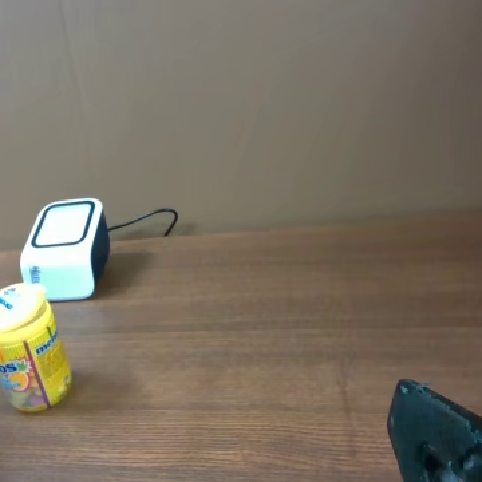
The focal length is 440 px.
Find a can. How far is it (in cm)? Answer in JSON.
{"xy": [16, 323], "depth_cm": 32.6}
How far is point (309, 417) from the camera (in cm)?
31.4
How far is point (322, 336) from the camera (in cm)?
39.2
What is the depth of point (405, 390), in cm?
8.9
